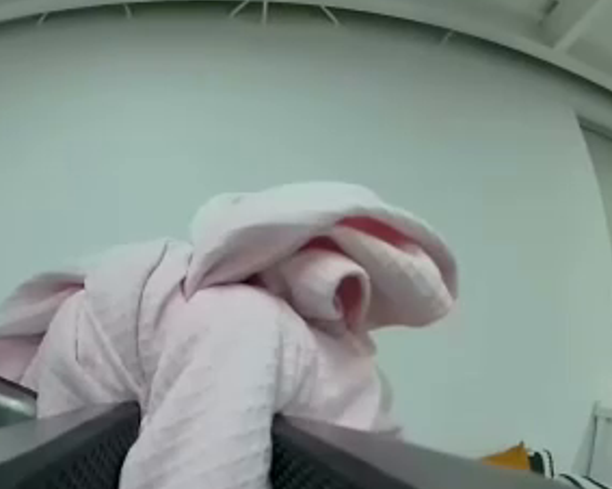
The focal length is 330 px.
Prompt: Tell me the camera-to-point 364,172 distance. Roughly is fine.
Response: 140 cm

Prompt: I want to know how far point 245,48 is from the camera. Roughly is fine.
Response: 145 cm

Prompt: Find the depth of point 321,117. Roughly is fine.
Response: 143 cm

